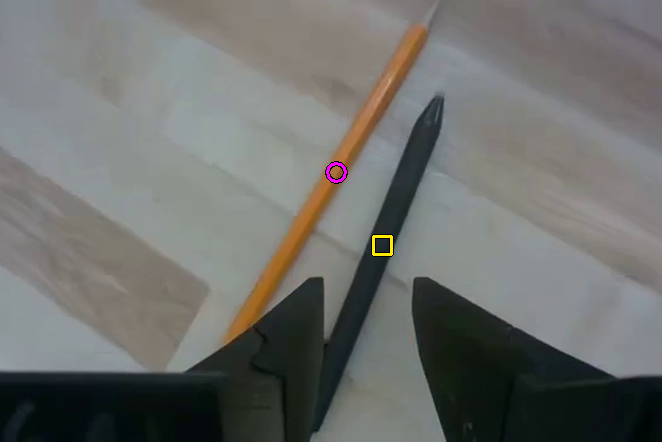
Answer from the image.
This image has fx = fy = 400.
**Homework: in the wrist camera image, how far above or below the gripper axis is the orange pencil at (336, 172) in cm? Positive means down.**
-1.9

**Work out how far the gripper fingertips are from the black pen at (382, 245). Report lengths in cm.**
4.3

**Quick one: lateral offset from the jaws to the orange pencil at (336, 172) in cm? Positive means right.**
-0.9

